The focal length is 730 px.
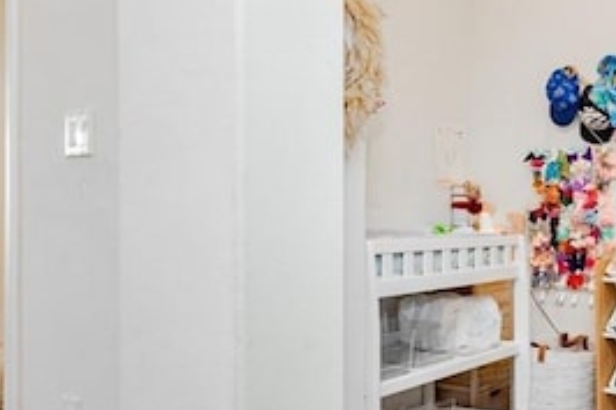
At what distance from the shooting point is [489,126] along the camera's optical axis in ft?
11.5

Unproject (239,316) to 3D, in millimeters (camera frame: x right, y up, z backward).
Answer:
(-115, -203, -1379)

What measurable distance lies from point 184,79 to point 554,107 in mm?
2163

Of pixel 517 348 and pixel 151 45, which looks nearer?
pixel 151 45

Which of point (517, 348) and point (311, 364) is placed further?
point (517, 348)

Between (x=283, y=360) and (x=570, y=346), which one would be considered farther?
(x=570, y=346)

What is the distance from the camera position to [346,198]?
2282 mm

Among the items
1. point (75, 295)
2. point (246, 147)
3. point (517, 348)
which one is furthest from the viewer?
point (517, 348)

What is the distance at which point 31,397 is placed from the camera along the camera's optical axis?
220 centimetres

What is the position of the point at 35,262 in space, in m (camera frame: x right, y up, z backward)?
(-0.71, -0.16, -2.20)

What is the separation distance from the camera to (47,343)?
214 cm

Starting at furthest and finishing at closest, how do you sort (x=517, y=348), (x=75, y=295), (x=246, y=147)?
(x=517, y=348) → (x=75, y=295) → (x=246, y=147)

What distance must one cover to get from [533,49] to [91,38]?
2.07 meters

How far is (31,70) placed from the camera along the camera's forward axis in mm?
2234

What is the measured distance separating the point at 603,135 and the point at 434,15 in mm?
967

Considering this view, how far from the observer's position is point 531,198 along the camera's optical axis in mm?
3298

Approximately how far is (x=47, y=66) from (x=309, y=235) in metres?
1.04

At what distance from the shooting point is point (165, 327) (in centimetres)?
152

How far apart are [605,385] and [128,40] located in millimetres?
2110

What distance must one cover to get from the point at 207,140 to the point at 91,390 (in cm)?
90

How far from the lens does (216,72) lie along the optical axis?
1.43 meters

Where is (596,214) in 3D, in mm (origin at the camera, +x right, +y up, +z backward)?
(1265, -36, -3058)

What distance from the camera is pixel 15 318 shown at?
7.34ft
